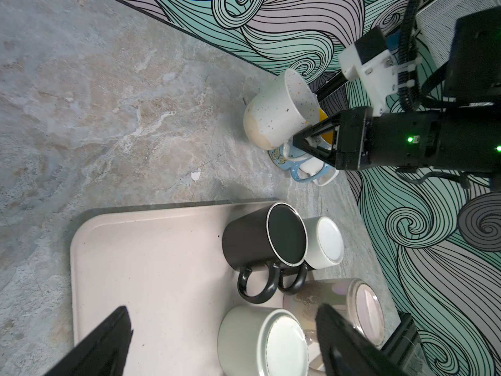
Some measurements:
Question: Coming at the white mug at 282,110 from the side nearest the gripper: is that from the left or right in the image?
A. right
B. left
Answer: B

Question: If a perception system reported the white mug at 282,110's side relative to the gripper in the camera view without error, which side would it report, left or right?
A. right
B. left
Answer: A

